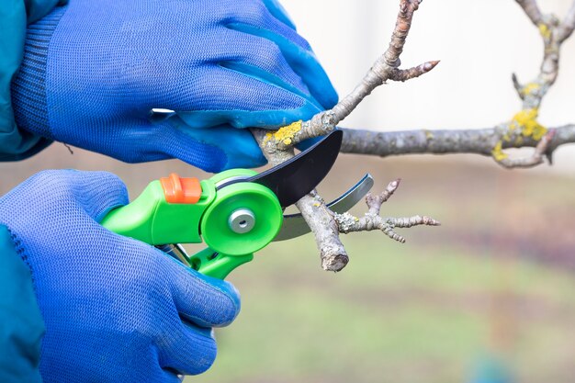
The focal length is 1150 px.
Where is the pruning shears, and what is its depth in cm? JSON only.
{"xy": [230, 209], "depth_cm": 60.5}
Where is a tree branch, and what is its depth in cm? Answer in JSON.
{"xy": [445, 140], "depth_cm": 72.9}
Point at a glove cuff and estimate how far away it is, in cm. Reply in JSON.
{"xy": [34, 76], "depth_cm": 65.0}
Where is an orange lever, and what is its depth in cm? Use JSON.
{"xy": [181, 189], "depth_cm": 59.6}
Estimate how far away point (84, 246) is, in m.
0.58
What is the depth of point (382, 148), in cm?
71.3
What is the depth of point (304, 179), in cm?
61.0
